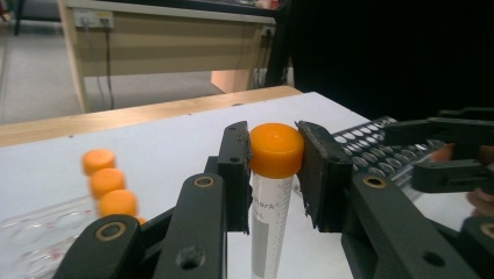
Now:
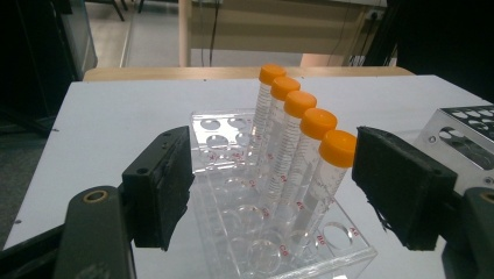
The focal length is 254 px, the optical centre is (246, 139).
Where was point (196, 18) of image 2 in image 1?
[83, 43]
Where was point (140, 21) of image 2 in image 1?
[18, 45]
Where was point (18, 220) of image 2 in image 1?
out of view
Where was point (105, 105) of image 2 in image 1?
out of view
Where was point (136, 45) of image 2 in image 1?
[15, 75]
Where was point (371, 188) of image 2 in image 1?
on the gripper
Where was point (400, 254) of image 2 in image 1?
out of view
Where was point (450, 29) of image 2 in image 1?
[327, 44]
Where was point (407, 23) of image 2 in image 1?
[295, 39]
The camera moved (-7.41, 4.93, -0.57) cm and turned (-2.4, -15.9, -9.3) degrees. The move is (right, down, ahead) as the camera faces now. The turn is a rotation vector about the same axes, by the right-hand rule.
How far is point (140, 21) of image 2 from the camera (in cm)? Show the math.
In image 1: (18, 45)
Lens distortion: small
With the camera's turn undone = (18, 45) rotated by (2.4, 15.9, 9.3) degrees = (134, 24)
Disparity in x = 134 − 140 = -6 px, too small to triangulate
Depth ≈ 304.4 cm
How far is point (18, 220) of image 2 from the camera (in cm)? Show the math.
In image 1: out of view, so can't triangulate
Depth ≈ 19.9 cm
